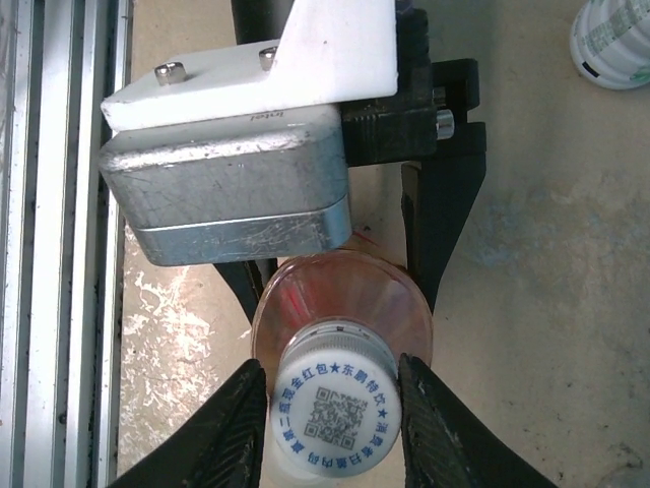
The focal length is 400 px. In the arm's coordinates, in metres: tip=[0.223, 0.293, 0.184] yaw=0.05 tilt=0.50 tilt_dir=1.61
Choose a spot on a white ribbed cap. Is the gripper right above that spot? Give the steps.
White ribbed cap: pixel (336, 412)
Going straight down, the gripper lands at: (331, 377)
Gap right in the image ~ 0.002 m
Gap up in the image ~ -0.004 m
Image right, in the arm's axes = (cos(yaw), sin(yaw)) = (cos(0.05), sin(0.05)) = (0.999, 0.050)
Image up, in the arm's axes = (-sin(yaw), cos(yaw)) = (-0.050, 0.999)
Move = gap right * image right + gap up * image up = 0.002 * (0.999, 0.050) + (-0.004) * (-0.050, 0.999) = (0.002, -0.004) m
New position = tip + move = (0.223, 0.293) + (0.002, -0.004) = (0.225, 0.289) m
Length of the move = sqrt(0.002**2 + (-0.004)**2) = 0.004 m
Lined up (within 0.02 m)? 0.004 < 0.02, so yes
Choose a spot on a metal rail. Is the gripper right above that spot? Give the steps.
Metal rail: pixel (61, 244)
Going straight down, the gripper lands at: (331, 377)
Gap right in the image ~ -0.192 m
Gap up in the image ~ 0.037 m
Image right, in the arm's axes = (cos(yaw), sin(yaw)) = (cos(0.05), sin(0.05)) = (0.999, 0.050)
Image up, in the arm's axes = (-sin(yaw), cos(yaw)) = (-0.050, 0.999)
Move = gap right * image right + gap up * image up = -0.192 * (0.999, 0.050) + 0.037 * (-0.050, 0.999) = (-0.194, 0.027) m
New position = tip + move = (0.223, 0.293) + (-0.194, 0.027) = (0.029, 0.320) m
Length of the move = sqrt((-0.194)**2 + 0.027**2) = 0.196 m
Lined up (within 0.02 m)? 0.196 >= 0.02, so no
